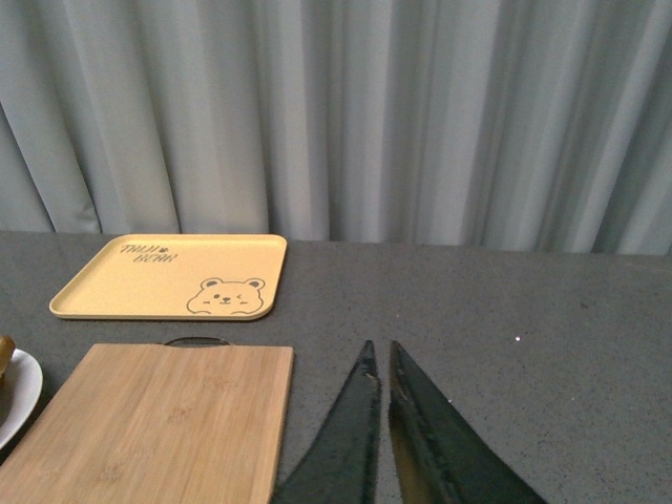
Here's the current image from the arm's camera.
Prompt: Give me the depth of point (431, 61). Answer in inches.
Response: Looks like 24.8 in.

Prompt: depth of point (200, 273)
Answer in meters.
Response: It's 0.655 m away.

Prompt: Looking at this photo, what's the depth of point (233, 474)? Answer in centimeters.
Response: About 34.8 cm.

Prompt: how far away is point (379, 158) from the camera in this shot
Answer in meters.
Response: That's 0.680 m.

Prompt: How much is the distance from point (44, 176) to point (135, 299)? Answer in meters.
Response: Looks like 0.303 m.

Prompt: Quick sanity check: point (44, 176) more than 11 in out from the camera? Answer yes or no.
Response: yes

